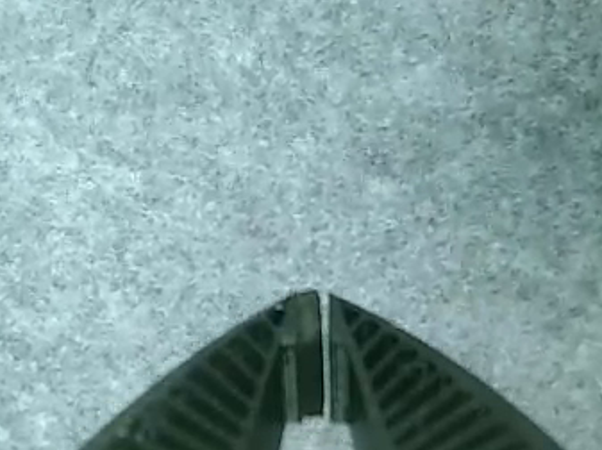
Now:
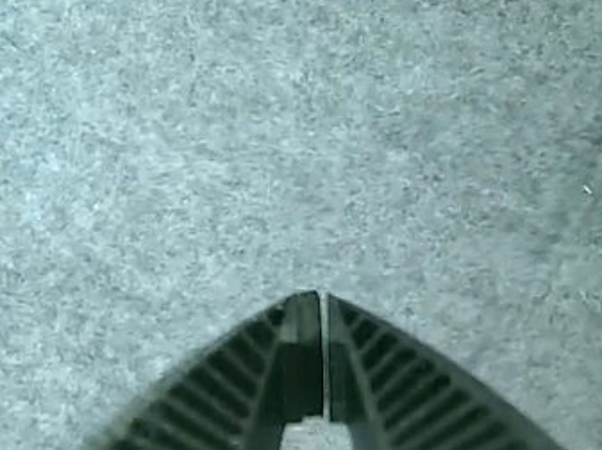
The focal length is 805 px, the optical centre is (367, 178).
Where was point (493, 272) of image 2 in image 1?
[493, 346]
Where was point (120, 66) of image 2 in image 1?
out of view
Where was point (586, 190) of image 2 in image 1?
out of view
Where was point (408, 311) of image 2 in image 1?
hidden
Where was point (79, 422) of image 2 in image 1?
out of view
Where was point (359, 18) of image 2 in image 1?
out of view
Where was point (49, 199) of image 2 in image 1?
out of view
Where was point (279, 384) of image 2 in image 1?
on the gripper
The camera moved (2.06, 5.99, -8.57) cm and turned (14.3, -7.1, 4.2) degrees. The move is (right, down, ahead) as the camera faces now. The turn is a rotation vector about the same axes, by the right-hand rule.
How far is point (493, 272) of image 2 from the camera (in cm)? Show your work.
In image 1: (493, 346)
Lens distortion: small
With the camera's turn undone = (493, 346) rotated by (-14.3, 7.1, -4.2) degrees = (636, 566)
Shift in y = 566 - 272 = 294 px
Pixels from centre = 566 - 178 = 388 px
Depth = (focal length × move down - pixels from centre × move ahead) / shift = (805 × 5.99 - 388 × (-8.57)) / 294 = (4821.95 - (-3325.16)) / 294 = 8147.11 / 294 = 27.7 cm
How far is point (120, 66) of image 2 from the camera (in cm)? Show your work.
In image 1: out of view, so can't triangulate
Estimated depth ≈ 30.4 cm
